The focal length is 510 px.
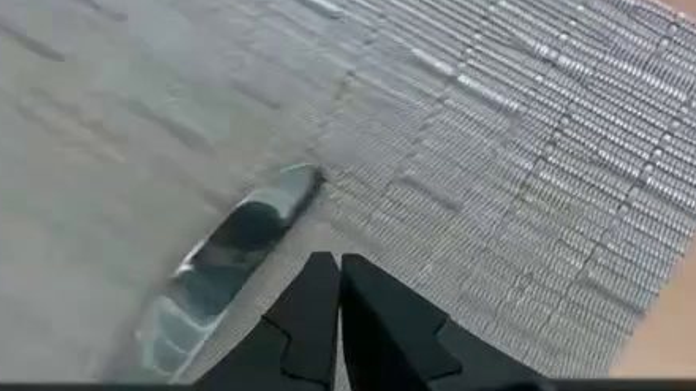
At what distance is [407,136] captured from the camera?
0.144 metres

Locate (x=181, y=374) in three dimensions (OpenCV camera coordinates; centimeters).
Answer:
(-5.1, 5.4, 15.2)

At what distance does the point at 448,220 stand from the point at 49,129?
0.122 meters

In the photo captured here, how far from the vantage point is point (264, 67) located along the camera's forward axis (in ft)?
0.476

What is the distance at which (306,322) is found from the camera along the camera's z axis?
0.239 feet

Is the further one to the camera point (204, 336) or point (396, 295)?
point (204, 336)

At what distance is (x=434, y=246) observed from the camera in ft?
0.475

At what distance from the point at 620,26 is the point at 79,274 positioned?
0.552 feet

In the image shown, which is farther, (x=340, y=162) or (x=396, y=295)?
(x=340, y=162)

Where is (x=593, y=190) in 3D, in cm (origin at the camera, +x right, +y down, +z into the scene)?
(6.4, -0.1, 14.1)

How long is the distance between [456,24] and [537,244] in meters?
0.063

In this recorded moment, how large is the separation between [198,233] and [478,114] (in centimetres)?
8.6

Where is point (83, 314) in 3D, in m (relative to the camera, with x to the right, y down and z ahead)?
(-0.082, 0.037, 0.153)

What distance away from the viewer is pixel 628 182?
0.141 m

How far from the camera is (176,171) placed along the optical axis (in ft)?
0.487

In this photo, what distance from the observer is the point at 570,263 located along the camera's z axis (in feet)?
0.468

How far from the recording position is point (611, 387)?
0.038m

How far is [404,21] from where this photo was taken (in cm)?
14.2

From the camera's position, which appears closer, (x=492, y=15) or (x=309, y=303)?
(x=309, y=303)

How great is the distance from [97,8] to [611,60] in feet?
0.474
